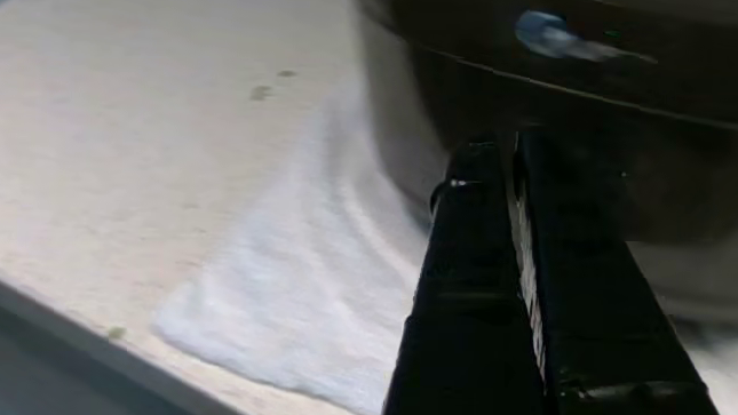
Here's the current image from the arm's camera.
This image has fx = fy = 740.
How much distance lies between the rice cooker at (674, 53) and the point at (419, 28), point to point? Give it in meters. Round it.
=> 0.09 m
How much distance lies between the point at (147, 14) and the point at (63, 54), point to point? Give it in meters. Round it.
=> 0.07 m
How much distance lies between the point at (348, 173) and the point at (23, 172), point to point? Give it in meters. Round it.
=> 0.21 m
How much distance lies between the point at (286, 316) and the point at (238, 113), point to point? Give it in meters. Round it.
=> 0.18 m
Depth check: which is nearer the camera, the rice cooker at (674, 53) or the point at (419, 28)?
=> The rice cooker at (674, 53)
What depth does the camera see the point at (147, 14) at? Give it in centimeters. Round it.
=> 60 cm
